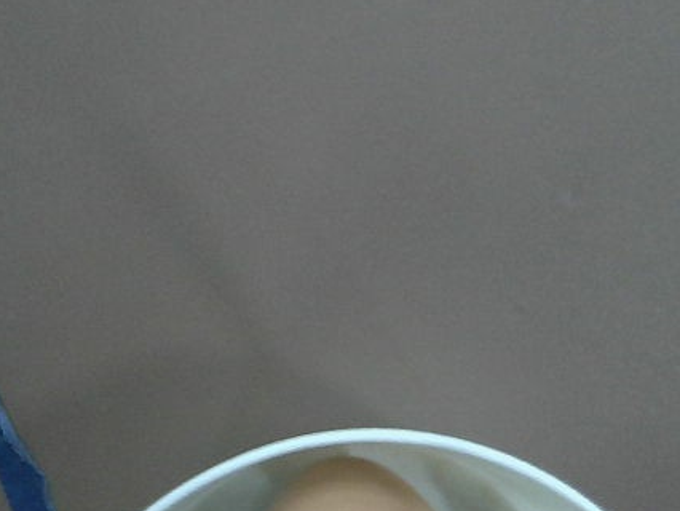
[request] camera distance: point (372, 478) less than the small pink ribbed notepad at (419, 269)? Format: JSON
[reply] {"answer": null}
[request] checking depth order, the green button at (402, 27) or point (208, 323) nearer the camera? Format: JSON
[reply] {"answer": null}
